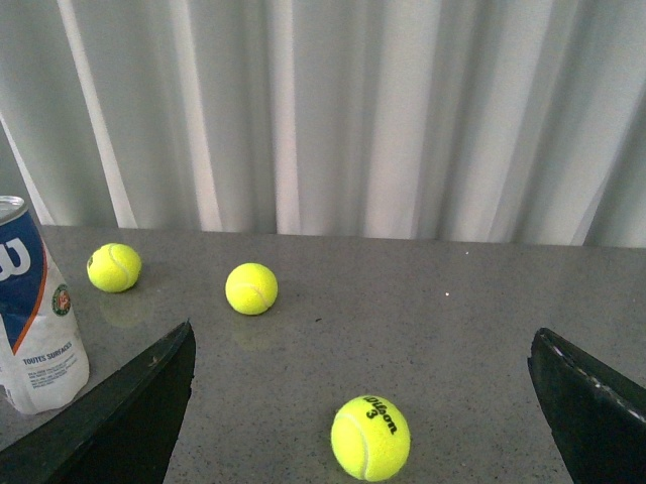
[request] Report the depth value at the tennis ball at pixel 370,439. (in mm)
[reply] 315 mm
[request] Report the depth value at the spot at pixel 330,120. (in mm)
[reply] 631 mm
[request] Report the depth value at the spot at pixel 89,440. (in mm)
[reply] 63 mm
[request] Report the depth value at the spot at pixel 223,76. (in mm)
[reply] 593 mm
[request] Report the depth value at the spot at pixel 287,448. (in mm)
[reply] 369 mm
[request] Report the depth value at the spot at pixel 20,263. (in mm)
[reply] 315 mm
